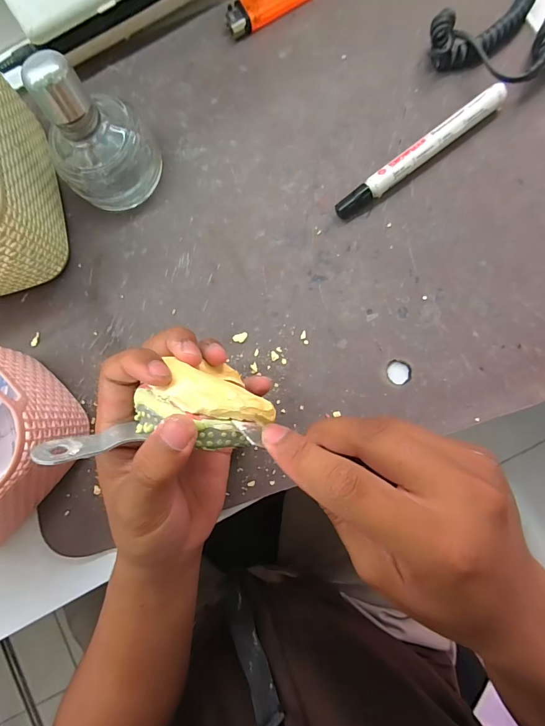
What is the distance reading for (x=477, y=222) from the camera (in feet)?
0.88

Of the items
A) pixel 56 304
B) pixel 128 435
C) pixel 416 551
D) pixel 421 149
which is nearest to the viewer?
pixel 416 551

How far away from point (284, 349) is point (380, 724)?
0.817ft

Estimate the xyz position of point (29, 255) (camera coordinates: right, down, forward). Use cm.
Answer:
(-16.9, -7.5, 24.9)

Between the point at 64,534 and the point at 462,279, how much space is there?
354 mm

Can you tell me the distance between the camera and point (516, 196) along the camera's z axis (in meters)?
0.27

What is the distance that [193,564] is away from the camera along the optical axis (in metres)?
0.24

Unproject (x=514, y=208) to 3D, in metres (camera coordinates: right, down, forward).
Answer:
(0.180, -0.115, 0.265)

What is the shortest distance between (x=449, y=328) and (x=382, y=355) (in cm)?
5.3

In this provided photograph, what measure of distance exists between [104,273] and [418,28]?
1.042ft

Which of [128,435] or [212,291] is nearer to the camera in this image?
[128,435]

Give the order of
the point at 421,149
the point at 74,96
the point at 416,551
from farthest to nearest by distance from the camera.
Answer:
1. the point at 421,149
2. the point at 74,96
3. the point at 416,551

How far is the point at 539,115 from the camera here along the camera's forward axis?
0.882 feet

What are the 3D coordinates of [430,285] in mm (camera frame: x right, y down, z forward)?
(118, -58, 267)

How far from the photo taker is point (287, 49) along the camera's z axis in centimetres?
29.5

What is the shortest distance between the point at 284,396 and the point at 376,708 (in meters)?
0.21

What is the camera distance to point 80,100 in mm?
229

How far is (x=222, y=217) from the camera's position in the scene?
28.8 cm

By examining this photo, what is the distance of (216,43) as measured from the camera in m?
0.30

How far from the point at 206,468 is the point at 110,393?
0.08 metres

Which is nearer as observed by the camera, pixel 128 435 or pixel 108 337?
pixel 128 435

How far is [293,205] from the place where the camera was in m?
0.28
